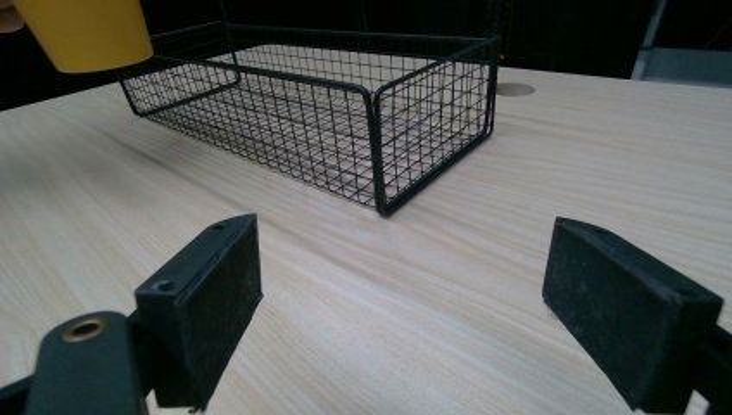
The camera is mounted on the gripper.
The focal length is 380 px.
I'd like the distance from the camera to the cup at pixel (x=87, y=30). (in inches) Approx. 8.8 in.
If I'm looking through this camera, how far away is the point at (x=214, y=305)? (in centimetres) Approx. 7.0 cm.
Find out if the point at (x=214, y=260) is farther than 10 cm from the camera Nope.
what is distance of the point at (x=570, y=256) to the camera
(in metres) Approx. 0.086 m.
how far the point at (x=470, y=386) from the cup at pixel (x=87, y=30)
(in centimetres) Approx. 28.1 cm.
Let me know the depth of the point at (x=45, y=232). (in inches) Approx. 9.7 in.
